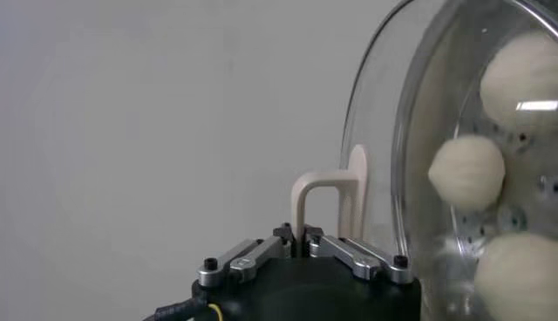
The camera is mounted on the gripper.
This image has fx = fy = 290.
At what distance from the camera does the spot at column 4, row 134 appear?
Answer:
57.8 cm
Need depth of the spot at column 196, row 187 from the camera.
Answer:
55.0 cm
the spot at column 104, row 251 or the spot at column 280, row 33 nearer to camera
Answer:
the spot at column 280, row 33
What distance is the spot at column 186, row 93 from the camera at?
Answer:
53.0 cm
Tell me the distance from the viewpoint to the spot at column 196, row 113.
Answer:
53.2 cm
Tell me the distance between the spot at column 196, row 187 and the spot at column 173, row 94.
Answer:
18.0 cm
